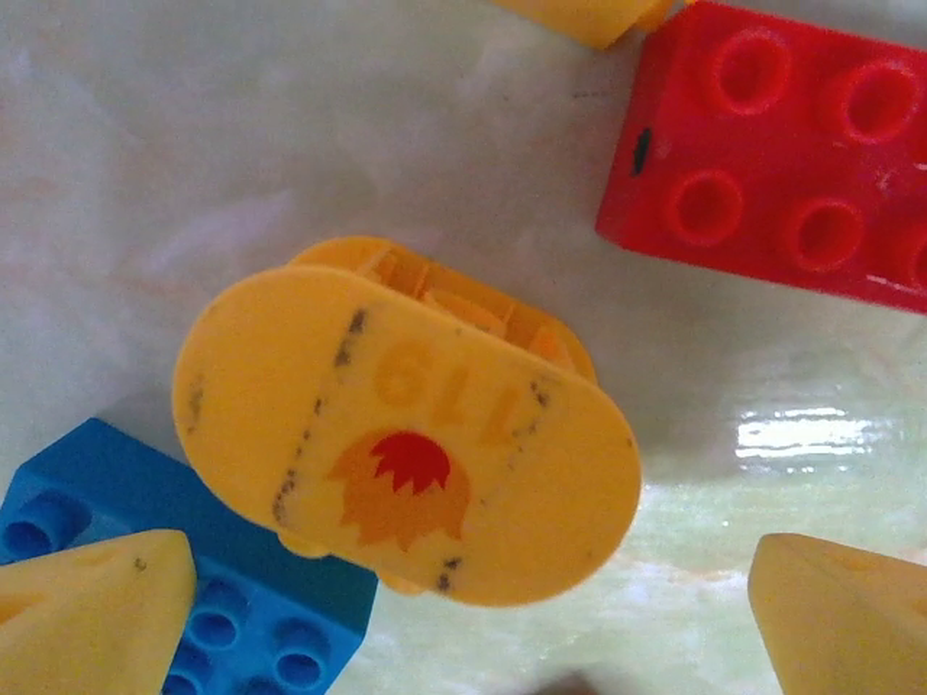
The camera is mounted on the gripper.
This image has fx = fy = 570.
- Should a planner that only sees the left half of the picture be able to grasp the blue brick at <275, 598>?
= yes
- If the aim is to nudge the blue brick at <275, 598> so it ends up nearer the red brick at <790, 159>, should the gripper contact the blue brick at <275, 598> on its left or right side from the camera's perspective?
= left
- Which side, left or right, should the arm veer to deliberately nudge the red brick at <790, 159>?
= right
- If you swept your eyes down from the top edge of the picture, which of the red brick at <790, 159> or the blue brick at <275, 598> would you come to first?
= the red brick
